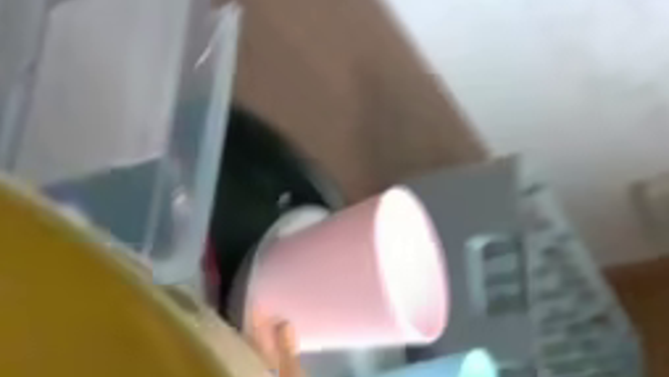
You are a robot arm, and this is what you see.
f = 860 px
Prompt: Determine the physical width of the pink cup located at [348, 278]. (Unit: centimeters)
Response: ~6.5 centimetres

Prompt: Figure out the length of the pink cup located at [348, 278]. (Unit: centimeters)
Response: ~10.0 centimetres

